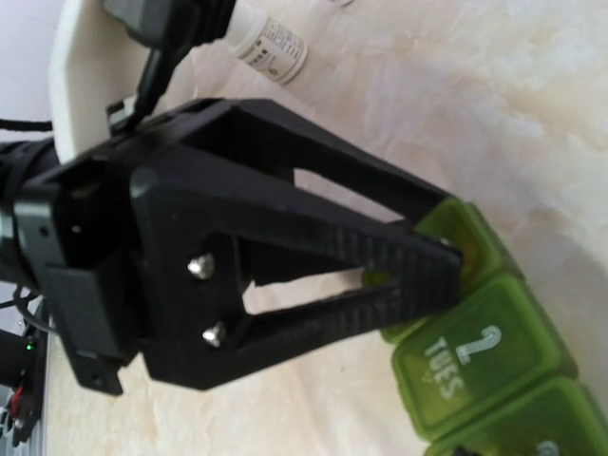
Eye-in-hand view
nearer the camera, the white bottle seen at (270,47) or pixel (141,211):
Pixel (141,211)
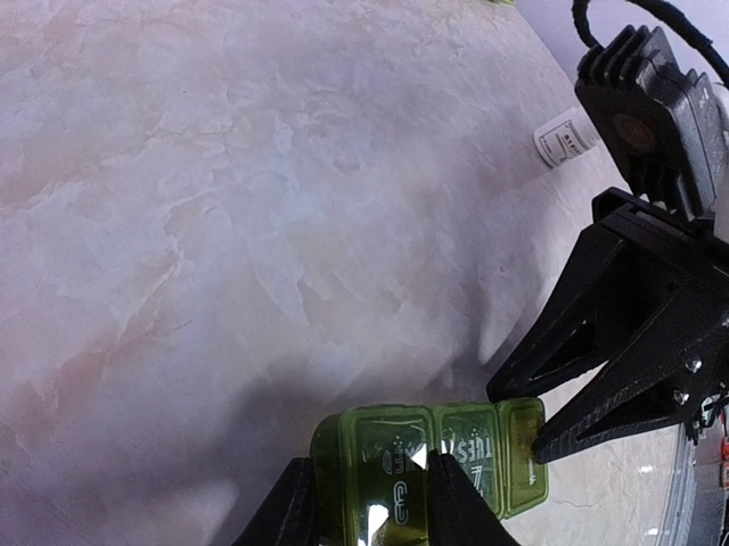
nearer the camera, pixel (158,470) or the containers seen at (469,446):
Pixel (158,470)
